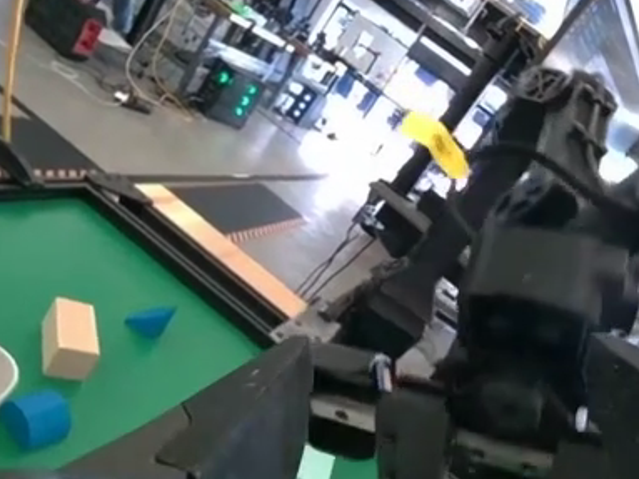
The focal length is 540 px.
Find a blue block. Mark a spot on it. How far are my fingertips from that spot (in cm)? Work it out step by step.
Where the fingertips would meet: pixel (443, 365), depth ~ 11.0 cm
Blue block: pixel (34, 414), depth ~ 34.7 cm
Ahead = object depth - fingertip depth = 34.7 - 11.0 = 23.7 cm
Right of the fingertips ~ -24.3 cm
Down from the fingertips ~ 7.4 cm
Straight-line distance = sqrt(ahead**2 + right**2 + down**2) = sqrt(23.7**2 + (-24.3)**2 + 7.4**2) = 34.7 cm
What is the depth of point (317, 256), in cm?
361.6
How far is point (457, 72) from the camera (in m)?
4.756
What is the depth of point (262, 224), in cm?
344.7
